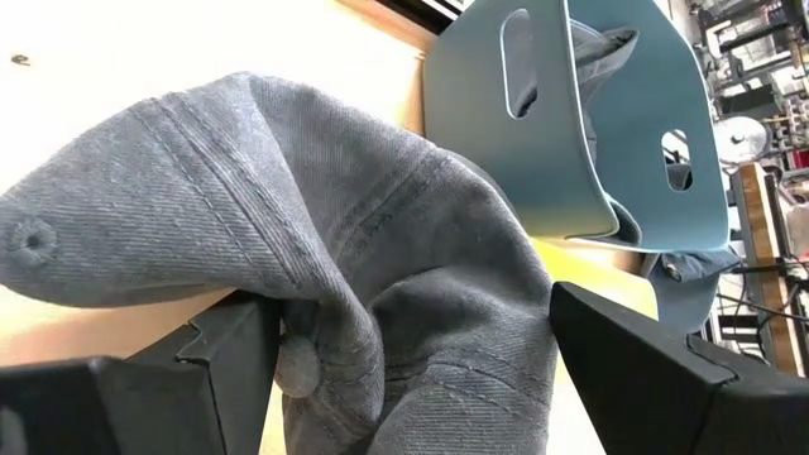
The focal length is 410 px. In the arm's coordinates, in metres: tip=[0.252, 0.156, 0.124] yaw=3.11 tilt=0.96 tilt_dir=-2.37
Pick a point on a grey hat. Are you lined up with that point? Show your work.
Grey hat: at (354, 215)
Spot straight below the gripper: (445, 302)
Offset right in the picture ≈ -0.021 m
Offset up in the picture ≈ 0.022 m
Picture right, in the arm's axes = (cos(yaw), sin(yaw)) = (cos(3.11), sin(3.11)) = (-1.000, 0.032)
Picture up, in the arm's axes = (-sin(yaw), cos(yaw)) = (-0.032, -1.000)
Move = offset right * picture right + offset up * picture up = -0.021 * (-1.000, 0.032) + 0.022 * (-0.032, -1.000) = (0.020, -0.023) m
Target = tip + move = (0.252, 0.156) + (0.020, -0.023) = (0.272, 0.133) m
Distance to move = sqrt(0.020^2 + (-0.023)^2) = 0.030 m
Lined up (within 0.02 m)? 0.030 >= 0.02, so no
